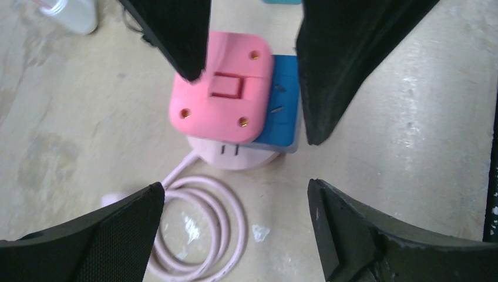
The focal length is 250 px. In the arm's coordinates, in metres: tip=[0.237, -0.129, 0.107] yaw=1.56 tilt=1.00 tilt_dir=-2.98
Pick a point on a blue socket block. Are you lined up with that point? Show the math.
Blue socket block: at (277, 139)
Going straight down, the gripper lands at: (269, 182)
Gap right in the image ≈ 0.022 m
Gap up in the image ≈ 0.028 m
Image right, in the arm's axes = (cos(yaw), sin(yaw)) = (cos(1.56), sin(1.56)) = (0.011, 1.000)
Image up, in the arm's axes = (-sin(yaw), cos(yaw)) = (-1.000, 0.011)
Move = gap right × image right + gap up × image up = 0.022 × (0.011, 1.000) + 0.028 × (-1.000, 0.011) = (-0.028, 0.022) m
New position = tip + move = (0.237, -0.129) + (-0.028, 0.022) = (0.209, -0.107) m
Distance to move = √((-0.028)² + 0.022²) = 0.036 m
Lined up (within 0.02 m)? 0.036 ≥ 0.02, so no
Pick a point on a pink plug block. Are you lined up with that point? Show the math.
Pink plug block: at (218, 106)
Going straight down, the gripper lands at: (269, 182)
Gap right in the image ≈ -0.009 m
Gap up in the image ≈ 0.046 m
Image right, in the arm's axes = (cos(yaw), sin(yaw)) = (cos(1.56), sin(1.56)) = (0.011, 1.000)
Image up, in the arm's axes = (-sin(yaw), cos(yaw)) = (-1.000, 0.011)
Move = gap right × image right + gap up × image up = -0.009 × (0.011, 1.000) + 0.046 × (-1.000, 0.011) = (-0.046, -0.008) m
New position = tip + move = (0.237, -0.129) + (-0.046, -0.008) = (0.191, -0.137) m
Distance to move = √((-0.046)² + (-0.008)²) = 0.047 m
Lined up (within 0.02 m)? 0.047 ≥ 0.02, so no
